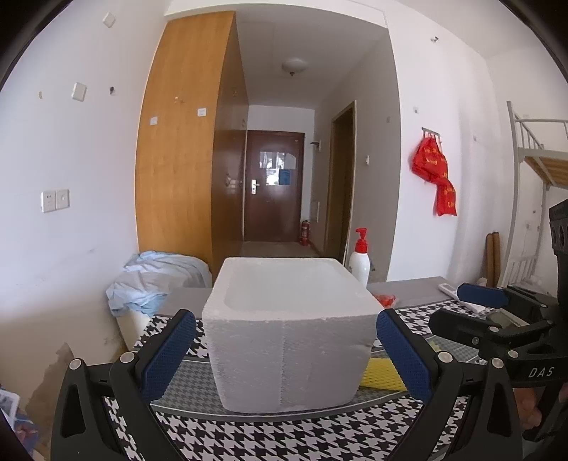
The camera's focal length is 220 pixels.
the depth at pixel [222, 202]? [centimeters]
172.0 centimeters
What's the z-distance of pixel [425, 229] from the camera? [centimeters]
143.6 centimeters
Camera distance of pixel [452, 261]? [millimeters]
1560 millimeters
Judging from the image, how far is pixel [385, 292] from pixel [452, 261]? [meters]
1.574 meters
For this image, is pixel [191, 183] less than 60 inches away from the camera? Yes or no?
yes
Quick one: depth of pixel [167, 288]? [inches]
39.3 inches
